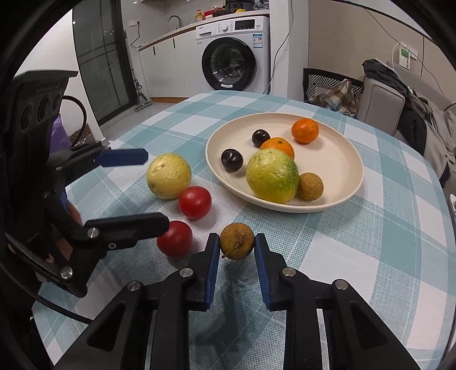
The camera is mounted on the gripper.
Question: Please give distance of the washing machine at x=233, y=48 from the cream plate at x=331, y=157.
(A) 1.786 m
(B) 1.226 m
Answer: B

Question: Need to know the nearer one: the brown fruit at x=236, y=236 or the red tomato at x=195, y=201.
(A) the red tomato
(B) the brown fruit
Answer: B

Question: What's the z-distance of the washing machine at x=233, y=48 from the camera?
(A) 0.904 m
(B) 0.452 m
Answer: A

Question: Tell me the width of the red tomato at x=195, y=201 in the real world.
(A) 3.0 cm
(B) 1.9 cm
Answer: A

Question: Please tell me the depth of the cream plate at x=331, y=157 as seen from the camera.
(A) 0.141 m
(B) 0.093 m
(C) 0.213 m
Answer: C

